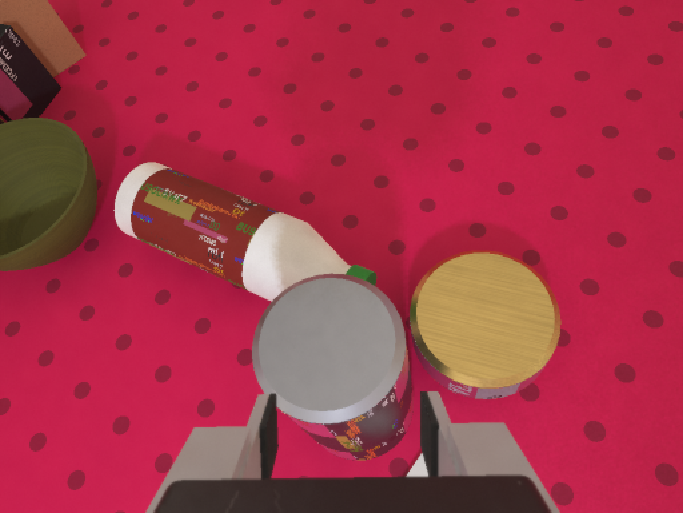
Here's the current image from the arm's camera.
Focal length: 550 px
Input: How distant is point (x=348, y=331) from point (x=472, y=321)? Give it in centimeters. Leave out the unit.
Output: 11.1
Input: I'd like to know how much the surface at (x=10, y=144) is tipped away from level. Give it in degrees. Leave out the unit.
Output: 72
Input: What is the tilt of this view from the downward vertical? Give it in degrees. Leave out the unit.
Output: 28
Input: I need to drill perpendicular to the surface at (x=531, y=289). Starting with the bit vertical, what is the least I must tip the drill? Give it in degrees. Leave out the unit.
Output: 0
